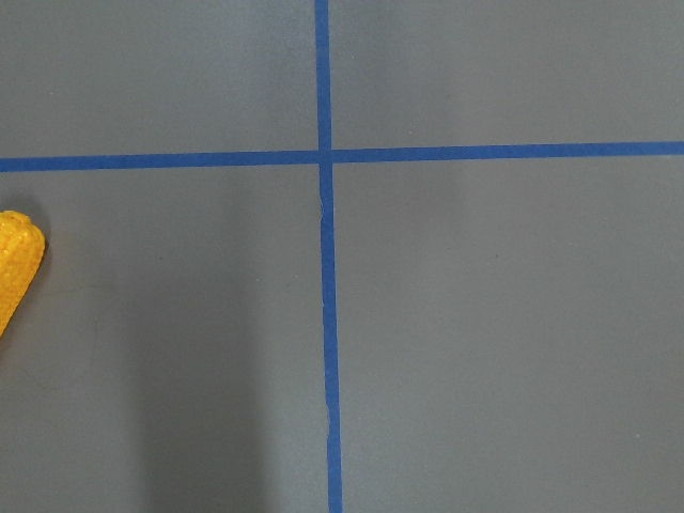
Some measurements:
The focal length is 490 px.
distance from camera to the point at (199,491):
14.1 inches.
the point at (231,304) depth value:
14.3 inches.
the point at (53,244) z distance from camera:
14.1 inches.
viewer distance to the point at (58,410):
14.0 inches.
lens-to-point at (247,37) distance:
14.4 inches.
